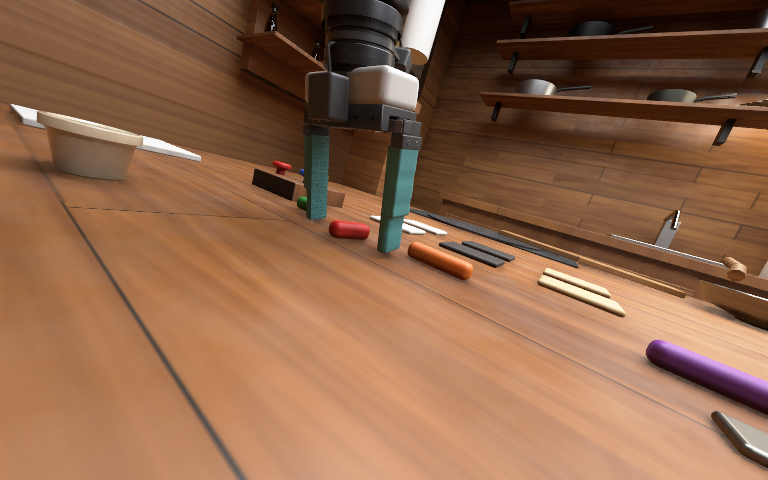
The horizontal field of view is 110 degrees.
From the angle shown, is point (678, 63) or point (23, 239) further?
point (678, 63)

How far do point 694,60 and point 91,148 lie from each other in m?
2.69

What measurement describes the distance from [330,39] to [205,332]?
9.42 inches

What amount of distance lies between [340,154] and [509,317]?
1751mm

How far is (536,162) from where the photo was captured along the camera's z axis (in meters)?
2.06

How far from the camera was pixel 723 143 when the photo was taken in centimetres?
139.5

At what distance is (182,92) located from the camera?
1044 millimetres

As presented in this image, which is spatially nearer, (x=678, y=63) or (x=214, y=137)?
(x=214, y=137)

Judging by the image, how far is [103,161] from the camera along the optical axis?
0.24 m

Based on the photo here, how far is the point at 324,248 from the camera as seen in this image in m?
0.23

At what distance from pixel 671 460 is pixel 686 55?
2.39 m

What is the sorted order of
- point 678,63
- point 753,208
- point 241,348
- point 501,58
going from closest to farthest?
point 241,348, point 753,208, point 678,63, point 501,58

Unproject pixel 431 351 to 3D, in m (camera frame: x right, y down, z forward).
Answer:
(0.022, 0.051, 0.124)

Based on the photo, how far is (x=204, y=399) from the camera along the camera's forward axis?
0.07 m

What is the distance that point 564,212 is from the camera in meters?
1.96

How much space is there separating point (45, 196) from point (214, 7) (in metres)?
1.29

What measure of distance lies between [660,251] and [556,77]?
1.41 metres

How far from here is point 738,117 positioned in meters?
1.35

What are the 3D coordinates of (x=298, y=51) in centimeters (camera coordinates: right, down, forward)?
(-32.3, -71.2, 102.4)

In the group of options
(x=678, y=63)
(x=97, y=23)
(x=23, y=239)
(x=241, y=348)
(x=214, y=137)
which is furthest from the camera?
(x=678, y=63)

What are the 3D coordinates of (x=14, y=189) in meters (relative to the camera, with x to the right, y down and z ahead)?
(-0.227, -0.031, 0.167)

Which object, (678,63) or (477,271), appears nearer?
(477,271)

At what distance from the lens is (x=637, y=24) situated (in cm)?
174.1
